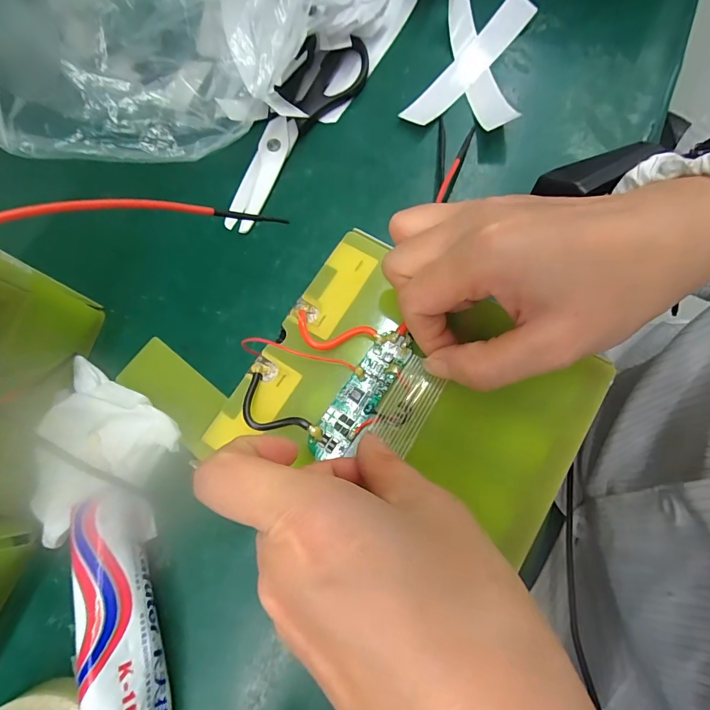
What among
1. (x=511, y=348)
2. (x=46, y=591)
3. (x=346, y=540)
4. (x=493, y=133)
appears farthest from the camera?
(x=493, y=133)

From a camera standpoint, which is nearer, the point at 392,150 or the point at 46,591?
the point at 46,591

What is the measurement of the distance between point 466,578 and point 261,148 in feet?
1.016

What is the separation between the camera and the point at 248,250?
0.287 metres

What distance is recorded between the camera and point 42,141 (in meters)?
0.265

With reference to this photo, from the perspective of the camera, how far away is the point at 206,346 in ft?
0.886

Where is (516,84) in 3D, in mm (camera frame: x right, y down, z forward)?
(127, -213, 309)

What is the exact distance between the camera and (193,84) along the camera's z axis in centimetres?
31.2

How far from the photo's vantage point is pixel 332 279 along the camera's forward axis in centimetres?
19.5

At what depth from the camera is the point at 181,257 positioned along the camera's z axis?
286 millimetres

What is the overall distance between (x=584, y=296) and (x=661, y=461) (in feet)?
0.731

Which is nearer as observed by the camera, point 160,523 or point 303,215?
point 160,523

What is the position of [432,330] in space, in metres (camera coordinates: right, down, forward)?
(0.032, -0.010, 0.162)

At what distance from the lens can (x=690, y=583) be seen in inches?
9.62

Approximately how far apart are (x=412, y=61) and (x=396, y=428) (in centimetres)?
30.7

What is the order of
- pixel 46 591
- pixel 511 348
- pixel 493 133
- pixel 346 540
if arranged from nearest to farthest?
pixel 346 540 → pixel 511 348 → pixel 46 591 → pixel 493 133

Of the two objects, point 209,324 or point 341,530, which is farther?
point 209,324

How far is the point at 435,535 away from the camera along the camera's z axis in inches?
4.09

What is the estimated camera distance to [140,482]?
23.4cm

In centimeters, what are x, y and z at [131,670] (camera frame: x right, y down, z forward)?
(-11.2, 15.8, 19.5)

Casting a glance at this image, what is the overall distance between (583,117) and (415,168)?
131 millimetres

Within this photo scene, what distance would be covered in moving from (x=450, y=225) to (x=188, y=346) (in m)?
0.197

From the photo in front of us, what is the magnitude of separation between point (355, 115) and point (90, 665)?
377 mm
